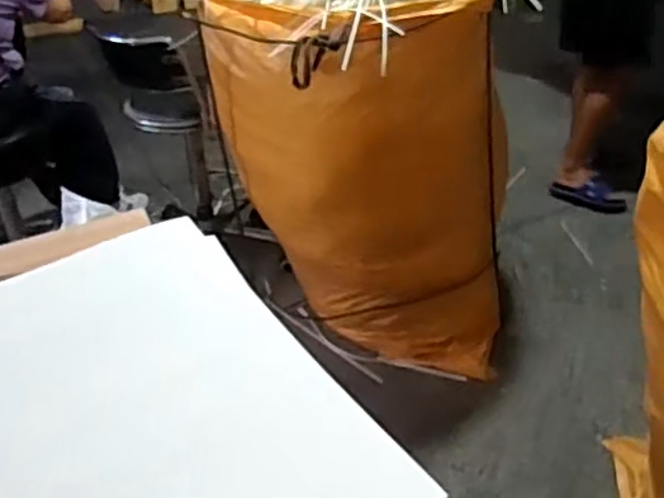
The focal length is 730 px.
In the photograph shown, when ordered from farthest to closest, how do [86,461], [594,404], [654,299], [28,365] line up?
[594,404], [654,299], [86,461], [28,365]

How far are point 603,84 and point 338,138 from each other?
1365mm

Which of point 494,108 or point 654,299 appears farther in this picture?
point 494,108

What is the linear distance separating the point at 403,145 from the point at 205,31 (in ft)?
1.83

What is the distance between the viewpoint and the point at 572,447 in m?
1.85

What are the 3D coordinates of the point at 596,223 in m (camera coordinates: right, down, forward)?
(0.925, -0.092, 2.540)

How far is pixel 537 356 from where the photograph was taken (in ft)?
6.79

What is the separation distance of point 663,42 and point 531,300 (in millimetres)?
1012

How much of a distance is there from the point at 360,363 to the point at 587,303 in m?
0.73

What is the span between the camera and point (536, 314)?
7.337ft

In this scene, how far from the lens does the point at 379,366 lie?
211.9 cm

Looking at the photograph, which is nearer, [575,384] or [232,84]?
[232,84]

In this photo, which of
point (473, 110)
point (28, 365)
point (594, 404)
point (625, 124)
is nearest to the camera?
point (28, 365)

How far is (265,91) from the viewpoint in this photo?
1753 mm

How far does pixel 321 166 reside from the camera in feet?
5.77

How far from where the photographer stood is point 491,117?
6.000ft

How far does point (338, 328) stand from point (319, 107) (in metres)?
0.70

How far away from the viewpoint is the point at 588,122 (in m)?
2.67

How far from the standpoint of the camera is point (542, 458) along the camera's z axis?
6.039ft

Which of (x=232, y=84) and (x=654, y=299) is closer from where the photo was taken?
(x=654, y=299)

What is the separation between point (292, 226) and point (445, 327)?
521 mm

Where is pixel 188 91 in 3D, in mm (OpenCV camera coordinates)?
(-407, -447, 2054)

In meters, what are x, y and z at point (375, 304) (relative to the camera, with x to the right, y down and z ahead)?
(0.121, 0.146, 2.042)
